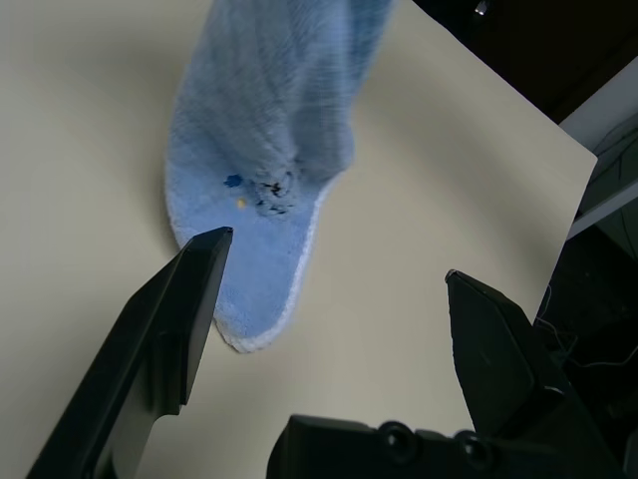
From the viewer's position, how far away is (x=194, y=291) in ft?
0.287

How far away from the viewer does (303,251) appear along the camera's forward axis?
261 millimetres

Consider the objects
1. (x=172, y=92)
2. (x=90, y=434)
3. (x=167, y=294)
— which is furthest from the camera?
(x=172, y=92)

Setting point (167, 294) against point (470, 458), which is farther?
point (167, 294)

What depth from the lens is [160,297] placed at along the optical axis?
8.4 centimetres

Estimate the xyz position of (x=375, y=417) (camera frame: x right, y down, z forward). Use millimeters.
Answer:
(32, 101, 225)

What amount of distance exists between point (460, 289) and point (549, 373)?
38 mm

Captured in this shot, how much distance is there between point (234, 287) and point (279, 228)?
5.4 cm

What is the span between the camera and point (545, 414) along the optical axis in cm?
8.1

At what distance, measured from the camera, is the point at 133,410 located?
68mm

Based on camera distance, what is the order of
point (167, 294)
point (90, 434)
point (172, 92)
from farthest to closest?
point (172, 92) → point (167, 294) → point (90, 434)

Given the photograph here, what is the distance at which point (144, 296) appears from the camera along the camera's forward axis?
0.275 feet

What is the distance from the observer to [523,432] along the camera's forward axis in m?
0.085

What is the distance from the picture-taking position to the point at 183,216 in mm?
237

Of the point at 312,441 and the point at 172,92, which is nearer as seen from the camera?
the point at 312,441

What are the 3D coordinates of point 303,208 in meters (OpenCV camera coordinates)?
(-0.011, -0.023, 0.272)

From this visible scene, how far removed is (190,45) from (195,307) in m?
0.333

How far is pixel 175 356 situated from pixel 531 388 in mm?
73

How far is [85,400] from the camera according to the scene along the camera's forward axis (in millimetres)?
61

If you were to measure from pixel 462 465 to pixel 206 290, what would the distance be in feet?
0.205

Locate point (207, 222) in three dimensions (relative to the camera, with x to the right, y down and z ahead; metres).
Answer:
(-0.069, -0.012, 0.243)

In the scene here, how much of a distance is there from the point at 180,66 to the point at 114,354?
315 millimetres
